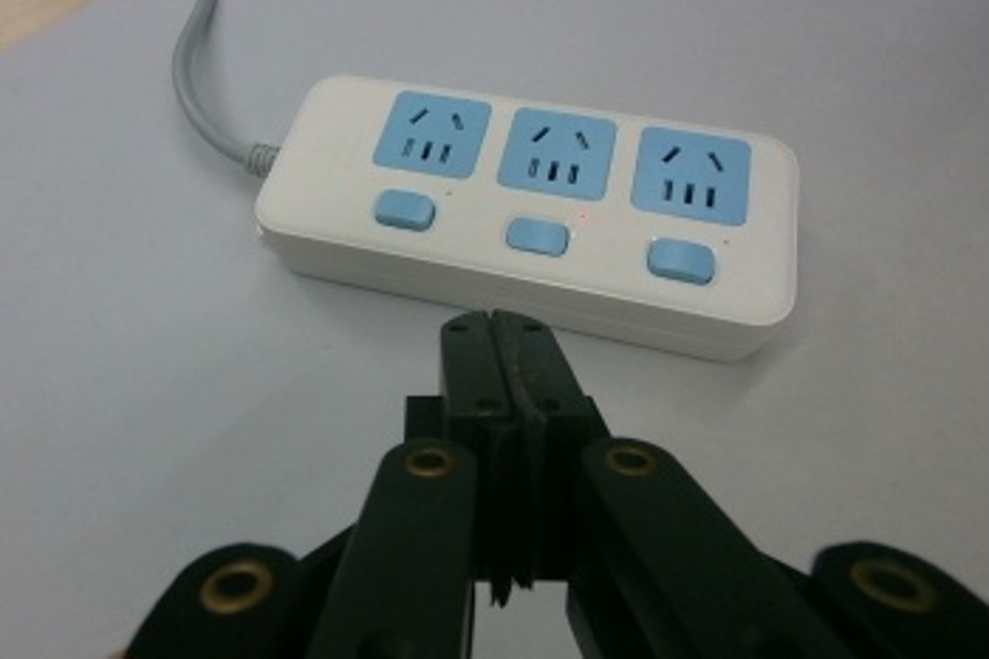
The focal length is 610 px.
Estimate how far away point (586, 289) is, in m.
0.176
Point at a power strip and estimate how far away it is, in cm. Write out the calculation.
Pixel: (535, 207)
Edge pixels: (268, 177), (796, 255)
Size in pixels = √((796 − 268)² + (255 − 177)²) = 534 px
Actual size ≈ 16.4 cm
Distance from the camera = focal length × actual size / size in pixels = 610 × 16.4 / 534 = 18.7 cm
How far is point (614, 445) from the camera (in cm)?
7.6
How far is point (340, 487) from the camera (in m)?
0.183
